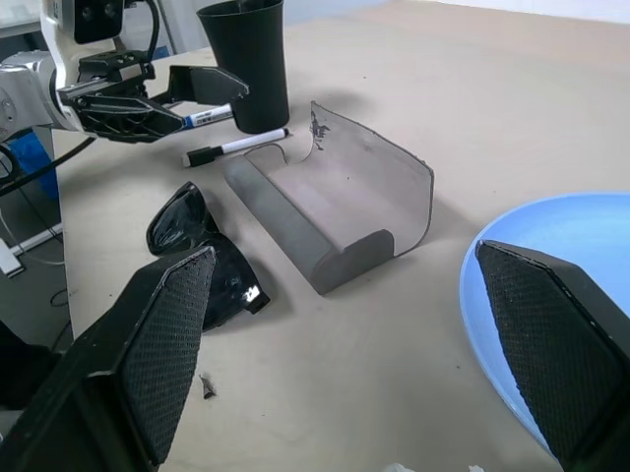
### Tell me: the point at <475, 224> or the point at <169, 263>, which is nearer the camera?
The point at <169, 263>.

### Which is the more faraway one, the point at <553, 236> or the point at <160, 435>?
The point at <553, 236>.

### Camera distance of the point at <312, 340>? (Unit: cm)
Approximately 21.2 centimeters.

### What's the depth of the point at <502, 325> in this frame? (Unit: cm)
Approximately 9.1 centimeters.

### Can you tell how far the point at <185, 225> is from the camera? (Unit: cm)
Approximately 25.4 centimeters.

